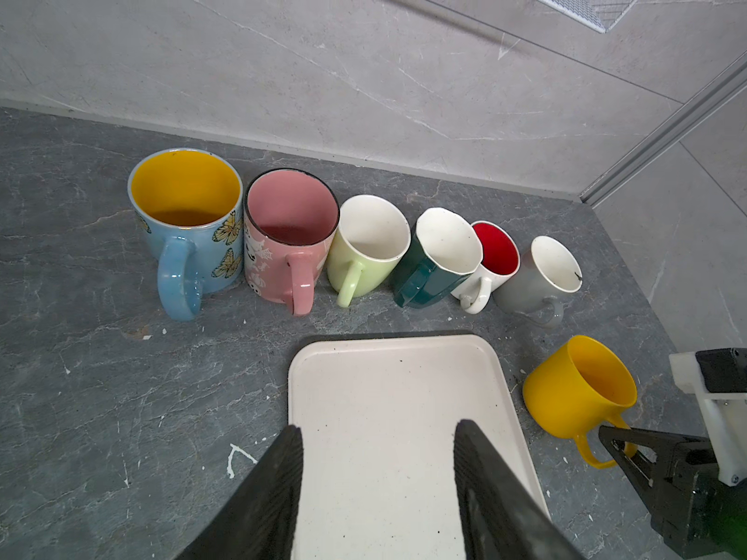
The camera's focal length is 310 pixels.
Q1. If the grey mug located at 546,278 is struck on the side facing away from the dark teal mug located at 413,276, which way does it get knocked from the camera's view, left or right?
A1. Left.

Q2. To centre the grey mug located at 546,278 in the photo, should the camera be panned left or right?
A2. Right.

Q3. Which way, right or left, should the view swing so the shot moves off the yellow mug located at 581,386 and onto the pale green mug located at 372,238?
A3. Left.

Q4. To push the pale green mug located at 372,238 toward the white mug located at 506,257, which side of the pale green mug located at 372,238 does my hand go on, right or left, from the camera's view?
A4. Left.

Q5. If the image gets a direction arrow showing which way the gripper must move to reach the dark teal mug located at 413,276, does it point right or left?
A5. Right.

